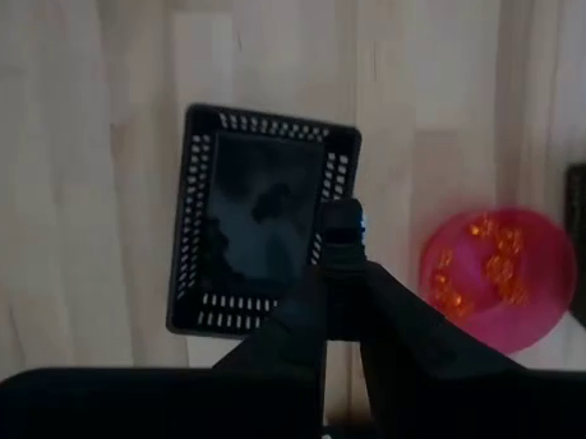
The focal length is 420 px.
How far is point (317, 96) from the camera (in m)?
0.316
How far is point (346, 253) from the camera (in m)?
0.103
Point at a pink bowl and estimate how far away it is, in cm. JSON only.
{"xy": [504, 324], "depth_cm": 34.0}
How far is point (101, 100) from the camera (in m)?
0.302
